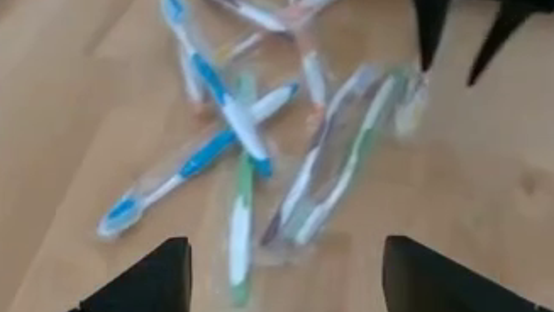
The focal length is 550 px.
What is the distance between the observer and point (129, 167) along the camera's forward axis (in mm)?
369

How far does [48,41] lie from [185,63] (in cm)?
12.5

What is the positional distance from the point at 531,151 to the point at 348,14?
0.191m

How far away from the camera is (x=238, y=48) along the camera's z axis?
45.2 centimetres

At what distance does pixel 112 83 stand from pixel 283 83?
5.24 inches

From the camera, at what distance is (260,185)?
0.364 meters

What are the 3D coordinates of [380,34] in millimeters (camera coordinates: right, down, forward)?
(87, -103, 473)

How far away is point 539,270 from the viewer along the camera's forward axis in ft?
1.107

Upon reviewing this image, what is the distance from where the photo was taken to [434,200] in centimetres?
36.5

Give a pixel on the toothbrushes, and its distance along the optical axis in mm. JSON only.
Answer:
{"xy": [246, 139], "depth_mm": 367}

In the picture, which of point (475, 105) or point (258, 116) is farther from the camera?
point (475, 105)

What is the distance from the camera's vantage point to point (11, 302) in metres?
0.301

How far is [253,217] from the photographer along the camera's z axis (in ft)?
1.141

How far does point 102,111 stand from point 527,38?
358 mm

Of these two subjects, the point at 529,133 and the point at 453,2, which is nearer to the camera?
the point at 529,133

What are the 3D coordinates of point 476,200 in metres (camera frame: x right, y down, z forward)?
(0.129, 0.029, 0.367)

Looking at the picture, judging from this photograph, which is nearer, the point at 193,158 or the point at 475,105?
the point at 193,158

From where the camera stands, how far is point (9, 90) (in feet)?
1.344
